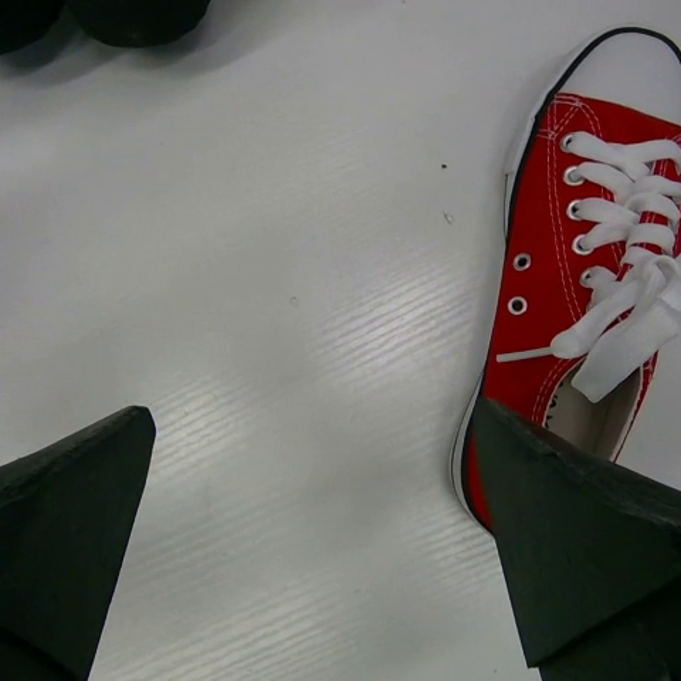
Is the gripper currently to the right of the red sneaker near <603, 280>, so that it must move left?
no
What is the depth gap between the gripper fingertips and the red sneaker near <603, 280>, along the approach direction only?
83 mm
